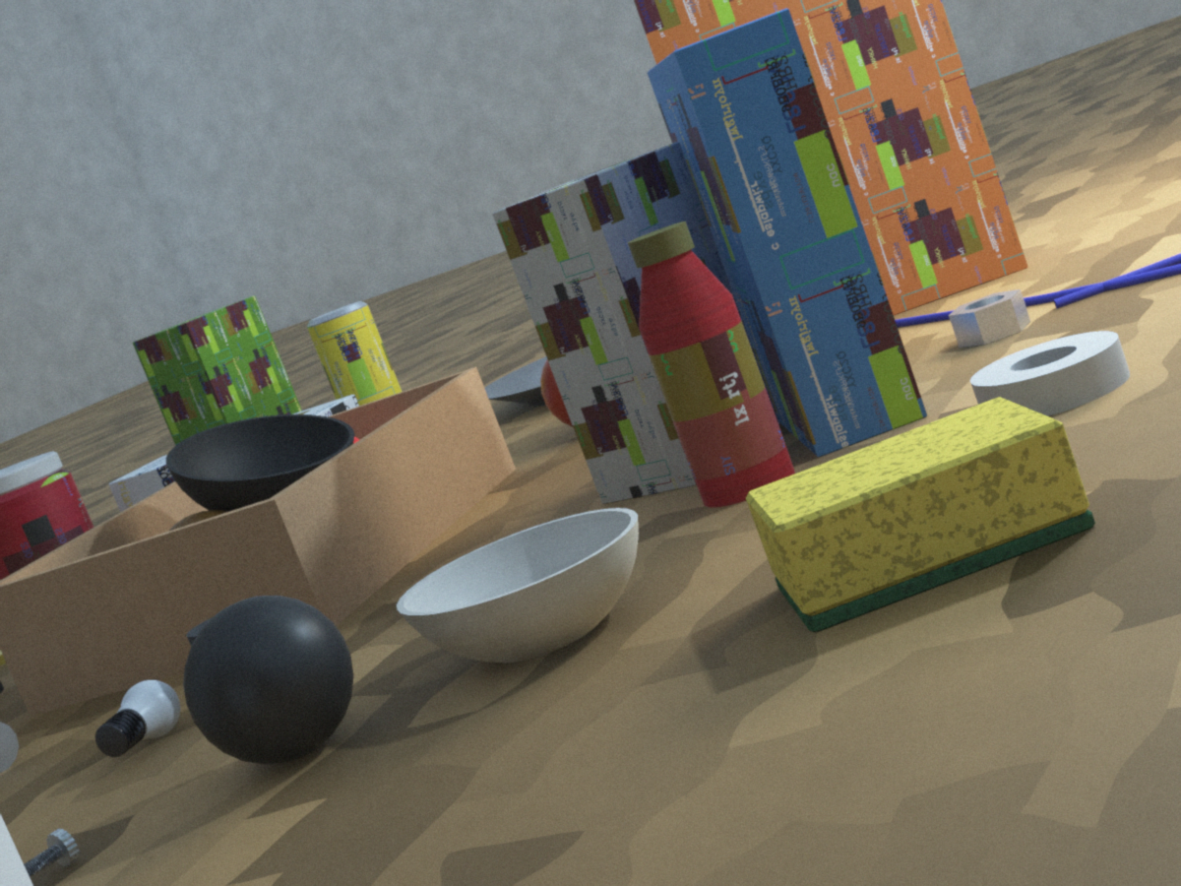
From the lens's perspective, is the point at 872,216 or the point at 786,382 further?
the point at 872,216

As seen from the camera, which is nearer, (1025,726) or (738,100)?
(1025,726)

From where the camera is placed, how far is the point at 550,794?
20.92 inches

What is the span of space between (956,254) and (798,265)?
1.251 ft

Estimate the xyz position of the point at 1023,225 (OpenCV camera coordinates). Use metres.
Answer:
(0.359, -0.180, 1.393)

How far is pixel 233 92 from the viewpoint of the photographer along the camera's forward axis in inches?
197.15

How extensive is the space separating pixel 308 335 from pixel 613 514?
352.0 centimetres

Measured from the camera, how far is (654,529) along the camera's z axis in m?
0.828

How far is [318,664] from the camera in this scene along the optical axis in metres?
0.648

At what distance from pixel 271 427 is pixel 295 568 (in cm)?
21.5

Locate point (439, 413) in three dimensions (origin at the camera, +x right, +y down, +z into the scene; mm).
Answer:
(-96, -18, 1063)

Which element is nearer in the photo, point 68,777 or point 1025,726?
point 1025,726

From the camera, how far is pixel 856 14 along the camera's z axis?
1.151m

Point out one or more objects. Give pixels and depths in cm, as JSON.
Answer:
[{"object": "bowl", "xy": [254, 458], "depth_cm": 105.8}, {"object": "nut", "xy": [989, 318], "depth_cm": 96.8}]

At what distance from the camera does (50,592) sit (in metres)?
0.915

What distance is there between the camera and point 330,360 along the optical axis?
1.370m

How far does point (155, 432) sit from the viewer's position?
2.794 metres

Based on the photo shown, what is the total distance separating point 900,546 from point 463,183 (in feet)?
13.943
